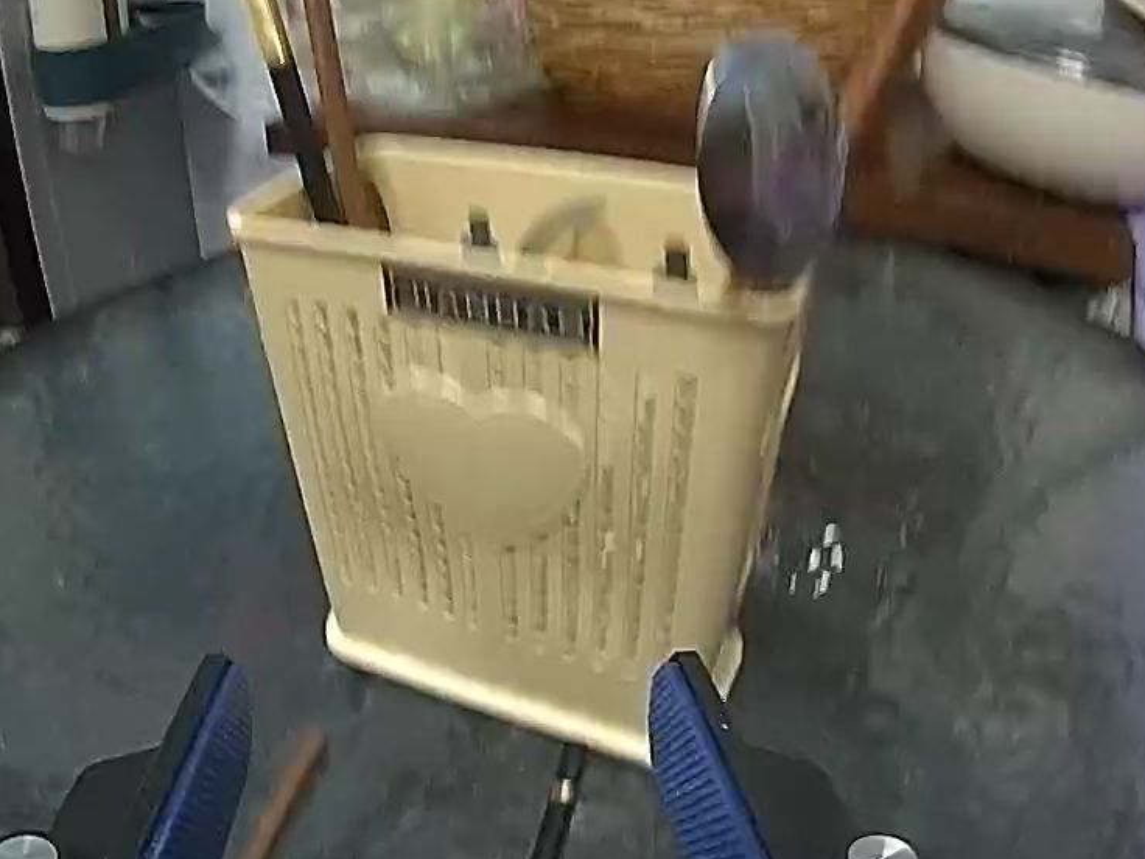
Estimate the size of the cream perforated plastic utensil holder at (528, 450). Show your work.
Actual size ~ 17.2 cm
Opposite edges: (460, 702), (531, 151)
Size in pixels = sqrt((531 - 460)**2 + (702 - 151)**2) = 556 px
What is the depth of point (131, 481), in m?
0.416
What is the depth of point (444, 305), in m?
0.219
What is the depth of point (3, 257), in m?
0.860
